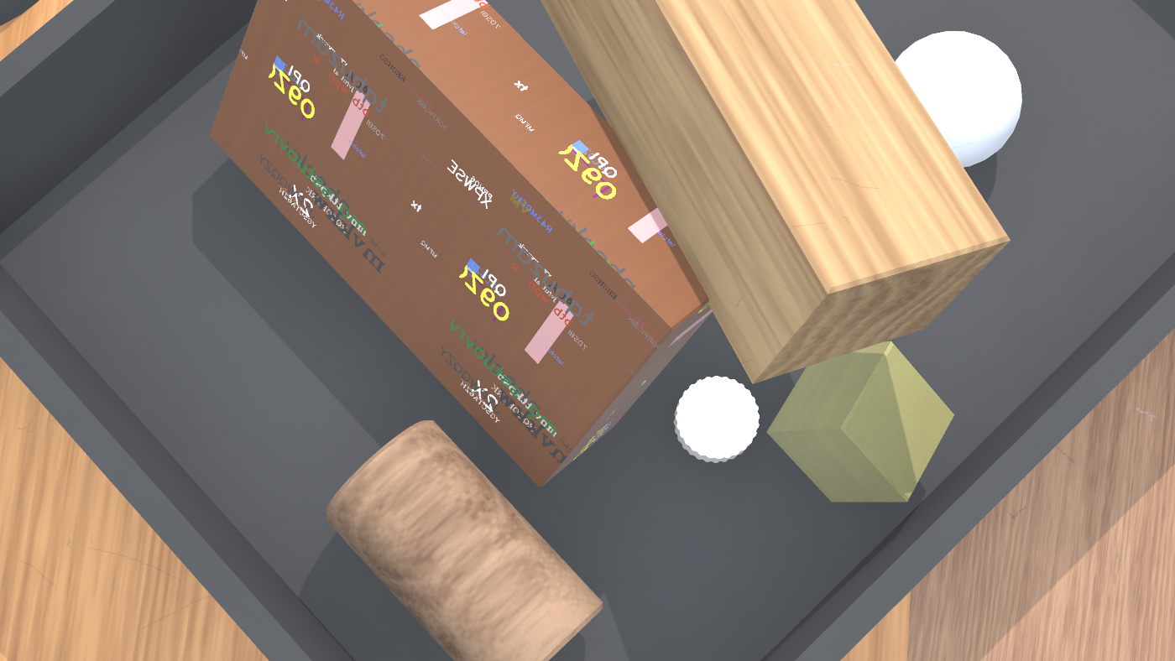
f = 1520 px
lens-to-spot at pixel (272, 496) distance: 20 inches
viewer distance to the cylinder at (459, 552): 18 inches
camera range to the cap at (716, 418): 20 inches
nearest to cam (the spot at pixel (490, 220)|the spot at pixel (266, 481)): the spot at pixel (490, 220)
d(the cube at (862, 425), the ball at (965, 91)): 5 inches
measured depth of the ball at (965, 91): 19 inches
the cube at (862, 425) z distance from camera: 18 inches
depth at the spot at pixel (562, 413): 18 inches
